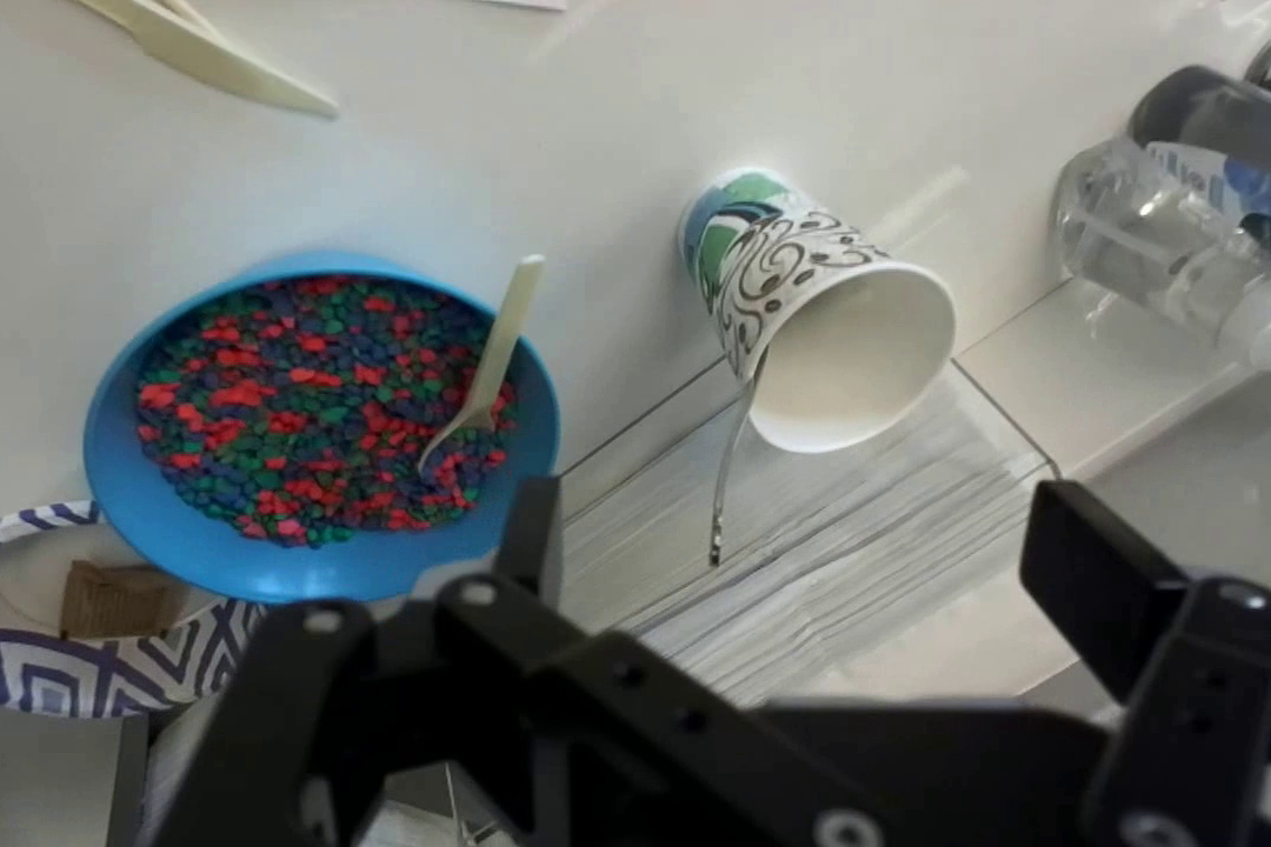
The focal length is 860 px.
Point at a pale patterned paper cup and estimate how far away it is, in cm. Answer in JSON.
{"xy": [787, 277], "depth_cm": 31.1}
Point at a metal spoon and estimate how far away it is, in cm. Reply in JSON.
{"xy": [719, 517], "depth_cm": 42.9}
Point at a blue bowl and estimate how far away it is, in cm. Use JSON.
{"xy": [305, 575], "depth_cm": 38.8}
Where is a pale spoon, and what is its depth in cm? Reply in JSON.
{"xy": [504, 335], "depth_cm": 31.6}
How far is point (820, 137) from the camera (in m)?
0.387
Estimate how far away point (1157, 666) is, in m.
0.092
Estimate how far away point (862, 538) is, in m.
0.373
